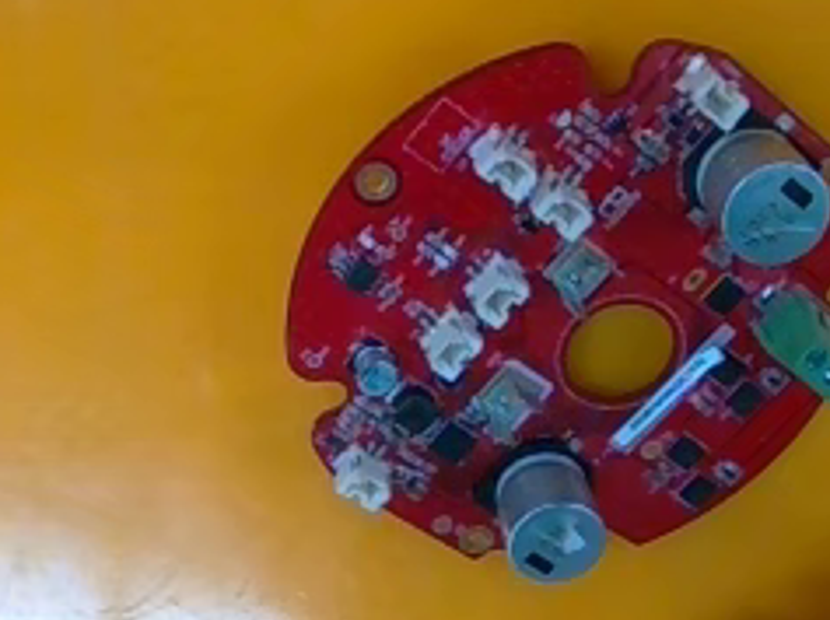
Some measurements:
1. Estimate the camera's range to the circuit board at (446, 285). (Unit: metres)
0.210 m
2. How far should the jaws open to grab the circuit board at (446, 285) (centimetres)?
8.4 cm
